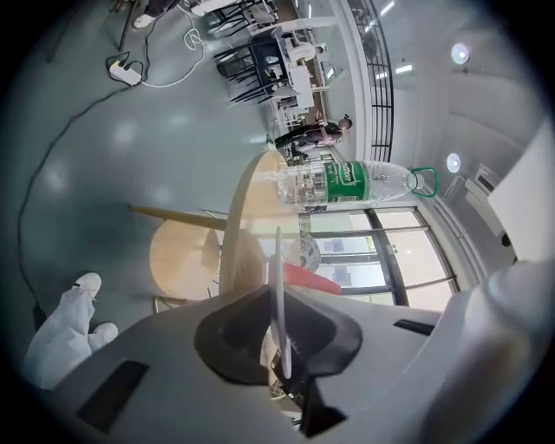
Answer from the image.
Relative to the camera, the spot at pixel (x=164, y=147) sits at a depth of 23.6 in.
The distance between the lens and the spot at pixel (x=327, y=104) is 147.2 in.
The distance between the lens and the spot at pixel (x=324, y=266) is 109.4 in.
